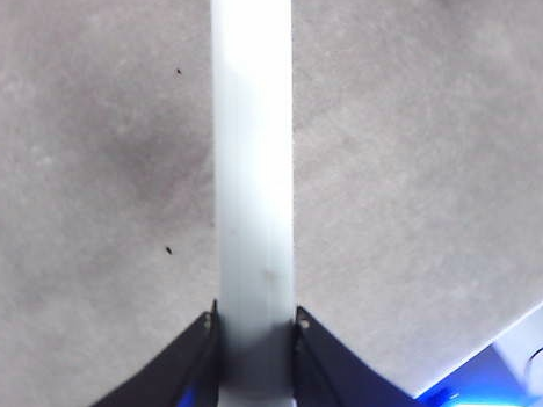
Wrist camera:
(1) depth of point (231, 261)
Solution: 4.5 in or so.
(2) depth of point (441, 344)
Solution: 12.8 in or so.
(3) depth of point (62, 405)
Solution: 11.6 in or so.
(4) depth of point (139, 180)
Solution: 13.2 in or so.
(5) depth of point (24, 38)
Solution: 13.9 in or so.
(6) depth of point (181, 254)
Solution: 12.8 in or so.
